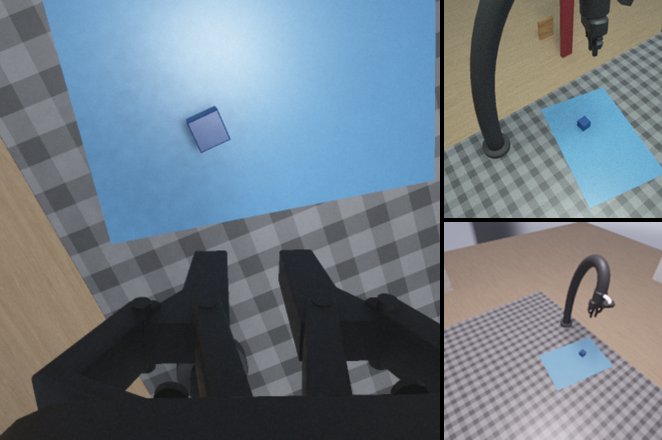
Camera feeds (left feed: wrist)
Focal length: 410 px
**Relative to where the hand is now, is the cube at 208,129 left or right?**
left

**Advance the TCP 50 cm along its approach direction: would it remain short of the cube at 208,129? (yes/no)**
no

